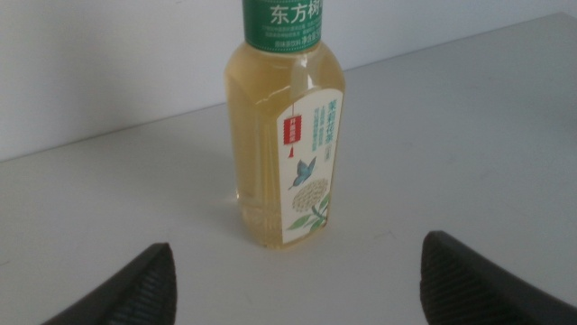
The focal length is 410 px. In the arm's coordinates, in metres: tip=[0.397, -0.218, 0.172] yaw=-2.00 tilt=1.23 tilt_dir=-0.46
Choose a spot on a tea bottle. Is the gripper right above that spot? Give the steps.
Tea bottle: at (284, 135)
Spot straight below the gripper: below the image
Offset right in the image ≈ -0.003 m
Offset up in the image ≈ 0.112 m
Image right, in the arm's axes = (cos(yaw), sin(yaw)) = (cos(-2.00), sin(-2.00)) = (-0.416, -0.909)
Image up, in the arm's axes = (-sin(yaw), cos(yaw)) = (0.909, -0.416)
Move = offset right · image right + offset up · image up = -0.003 · (-0.416, -0.909) + 0.112 · (0.909, -0.416) = (0.103, -0.044) m
Goal = tip + move = (0.397, -0.218) + (0.103, -0.044) = (0.500, -0.262) m
Length of the move = √(0.103² + (-0.044)²) = 0.112 m
Lined up (within 0.02 m)? 0.112 ≥ 0.02, so no
